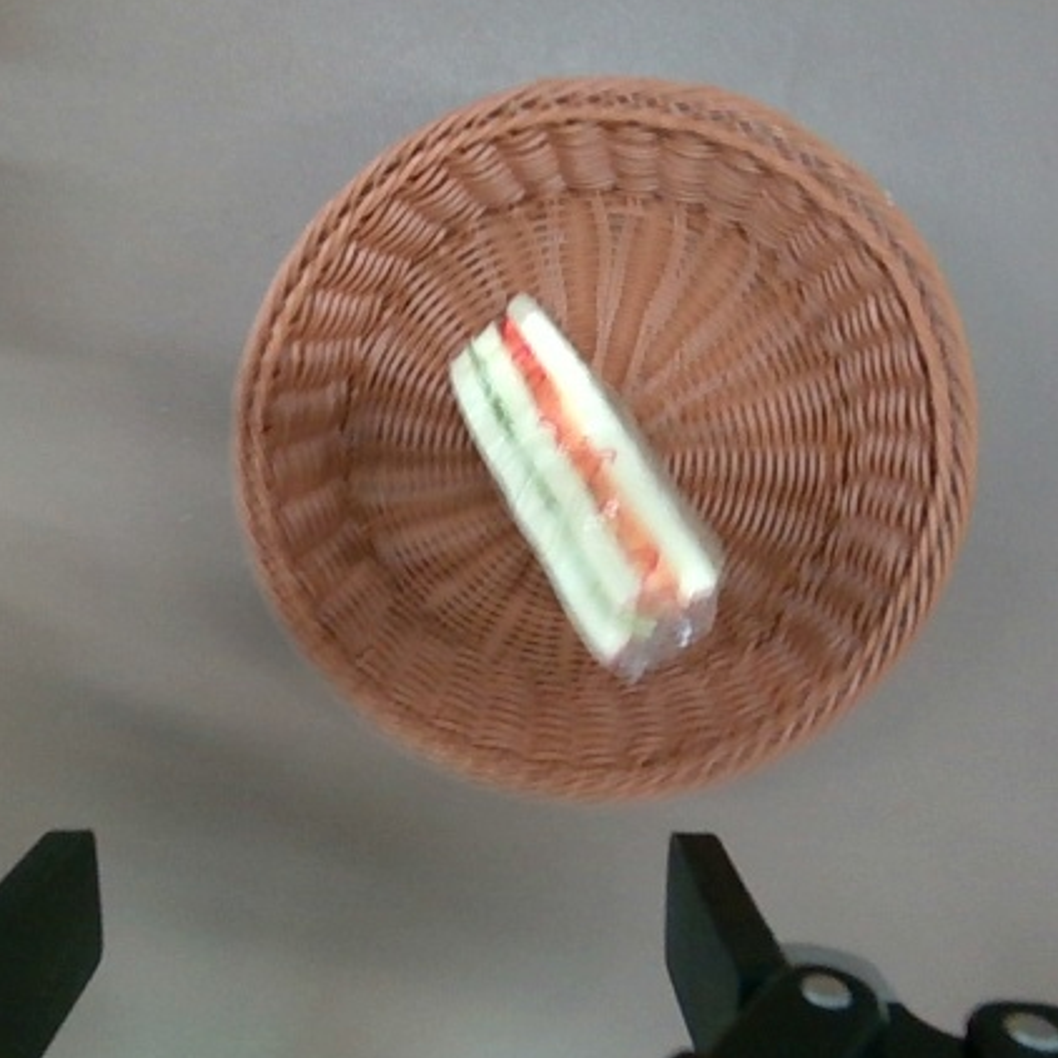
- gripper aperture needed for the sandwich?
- The span of the sandwich from edge to edge is 5.5 cm.
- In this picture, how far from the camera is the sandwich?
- The estimated depth of the sandwich from the camera is 34.6 cm.
